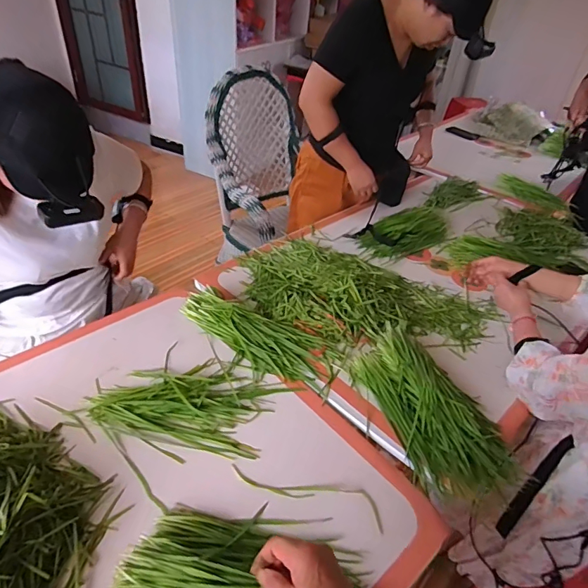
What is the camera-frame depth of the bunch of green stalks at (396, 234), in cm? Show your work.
Edges: (360, 247), (444, 214)
Physical size across the view ≈ 28.8 cm
Size in pixels = sqrt((444 - 360)^2 + (247 - 214)^2) = 90 px
Focal length ≈ 440 px
Distance = focal length * physical size / size in pixels = 440 * 28.8 / 90 = 140.8 cm
